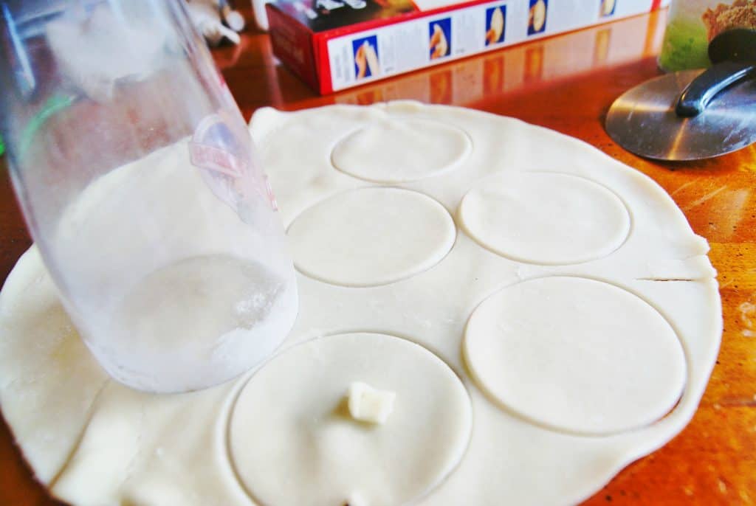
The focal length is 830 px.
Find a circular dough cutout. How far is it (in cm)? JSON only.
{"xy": [575, 355], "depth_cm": 27.8}
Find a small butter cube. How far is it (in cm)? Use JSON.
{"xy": [370, 403], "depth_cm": 26.4}
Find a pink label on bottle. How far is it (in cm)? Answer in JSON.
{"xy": [226, 163], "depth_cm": 29.0}
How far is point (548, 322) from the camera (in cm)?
29.0
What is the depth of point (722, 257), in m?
0.319
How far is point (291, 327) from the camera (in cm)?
29.9
